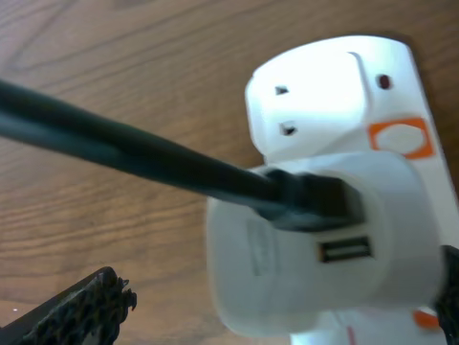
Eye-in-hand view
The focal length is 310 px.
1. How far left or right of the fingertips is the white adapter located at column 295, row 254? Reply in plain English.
The left/right displacement of the white adapter located at column 295, row 254 relative to the tool tip is 0.3 in right.
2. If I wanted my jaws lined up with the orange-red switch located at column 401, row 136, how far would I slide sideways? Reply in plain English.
The off-center distance of the orange-red switch located at column 401, row 136 from the gripper centerline is 1.9 in right.
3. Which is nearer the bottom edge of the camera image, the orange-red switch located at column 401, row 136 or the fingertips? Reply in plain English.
The fingertips are closer to the bottom edge than the orange-red switch located at column 401, row 136.
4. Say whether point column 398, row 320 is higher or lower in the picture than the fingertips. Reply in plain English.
Point column 398, row 320 is lower in the picture.
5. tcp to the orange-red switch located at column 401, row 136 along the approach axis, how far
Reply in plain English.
Ignoring sideways offset, the orange-red switch located at column 401, row 136 is ahead of the fingertips along the tool axis by 1.4 in.
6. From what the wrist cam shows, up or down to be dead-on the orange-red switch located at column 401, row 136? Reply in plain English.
To face the orange-red switch located at column 401, row 136 head-on, the arm should shift in its camera frame up.
